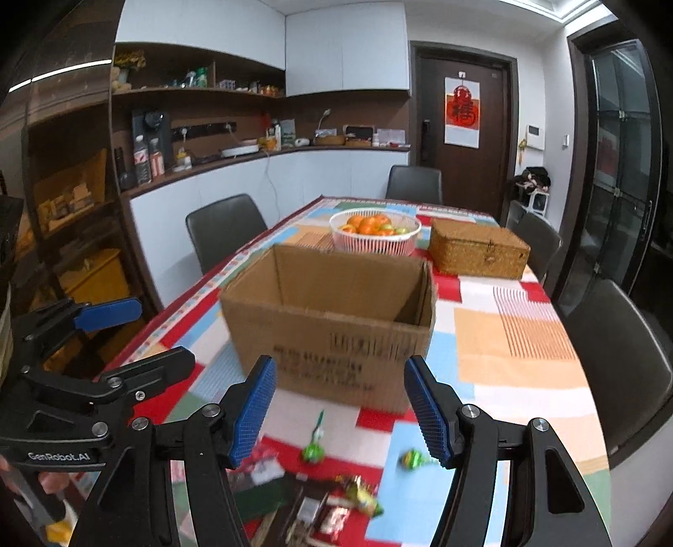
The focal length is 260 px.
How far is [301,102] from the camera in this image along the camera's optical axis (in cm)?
193.1

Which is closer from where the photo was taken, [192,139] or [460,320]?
[460,320]

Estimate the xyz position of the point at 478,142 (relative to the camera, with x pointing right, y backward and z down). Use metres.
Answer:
(1.269, -1.852, -1.349)

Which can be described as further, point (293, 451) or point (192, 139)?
point (192, 139)

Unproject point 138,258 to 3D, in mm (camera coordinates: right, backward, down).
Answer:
(-873, -867, -134)

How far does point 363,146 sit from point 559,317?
6.756ft

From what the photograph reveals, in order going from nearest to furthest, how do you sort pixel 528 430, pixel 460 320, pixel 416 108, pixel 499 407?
pixel 528 430 < pixel 499 407 < pixel 460 320 < pixel 416 108

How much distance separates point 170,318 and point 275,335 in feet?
1.14

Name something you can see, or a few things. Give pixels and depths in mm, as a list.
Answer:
- packets (311, 500): 196 mm

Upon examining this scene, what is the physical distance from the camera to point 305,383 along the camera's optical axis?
306mm

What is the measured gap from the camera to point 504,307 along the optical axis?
47.3 cm

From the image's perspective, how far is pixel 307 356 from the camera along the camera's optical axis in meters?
0.27

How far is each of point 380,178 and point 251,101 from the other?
51.56 inches

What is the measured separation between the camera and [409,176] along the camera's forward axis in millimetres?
1618

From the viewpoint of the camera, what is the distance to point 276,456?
0.823 ft

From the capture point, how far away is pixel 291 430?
0.28 metres

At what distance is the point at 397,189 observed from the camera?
1.64 metres

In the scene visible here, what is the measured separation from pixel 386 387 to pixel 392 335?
0.259 ft
